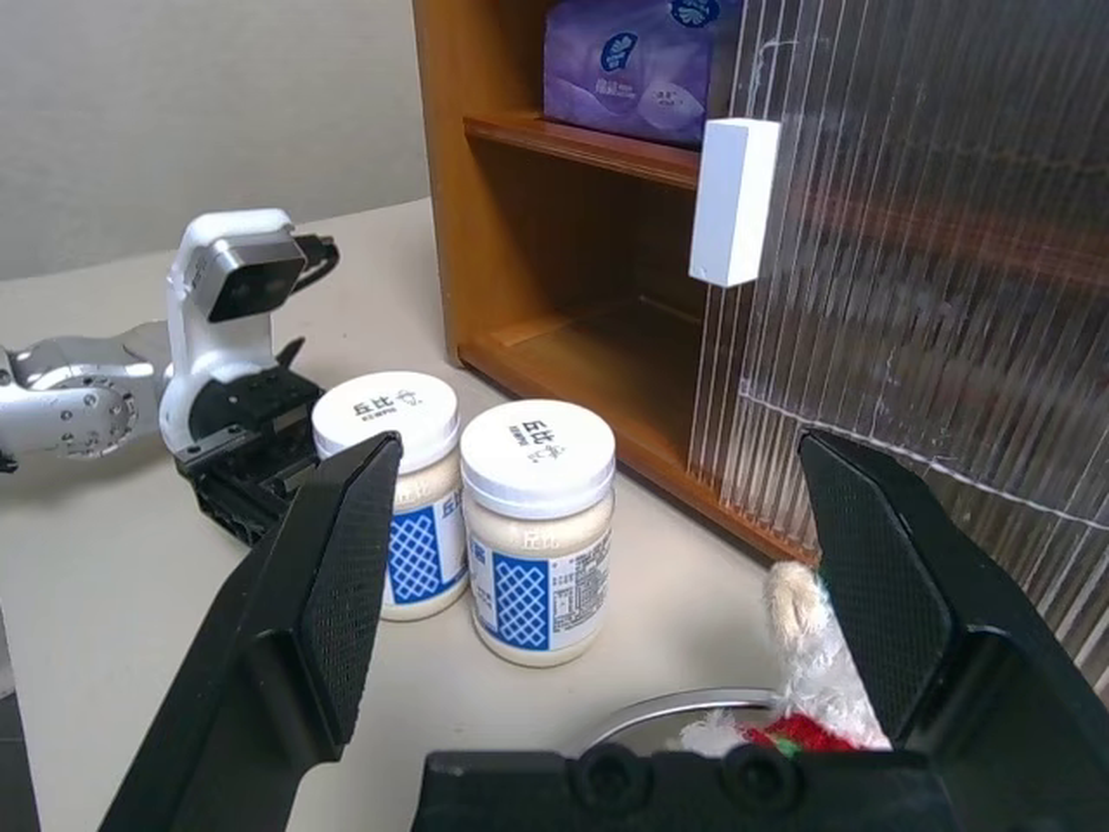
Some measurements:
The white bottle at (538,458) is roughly 4.9 cm across.
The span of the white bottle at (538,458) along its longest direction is 9.9 cm.
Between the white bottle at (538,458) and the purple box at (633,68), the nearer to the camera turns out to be the white bottle.
